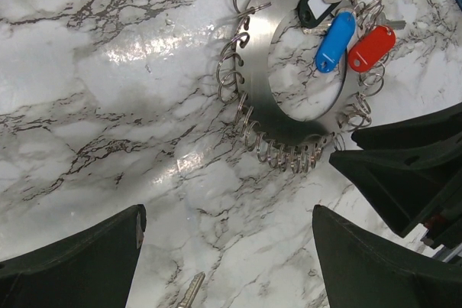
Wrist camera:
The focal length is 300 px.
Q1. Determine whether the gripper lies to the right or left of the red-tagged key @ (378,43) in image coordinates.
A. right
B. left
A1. B

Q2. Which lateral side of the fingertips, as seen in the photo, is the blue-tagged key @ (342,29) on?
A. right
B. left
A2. A

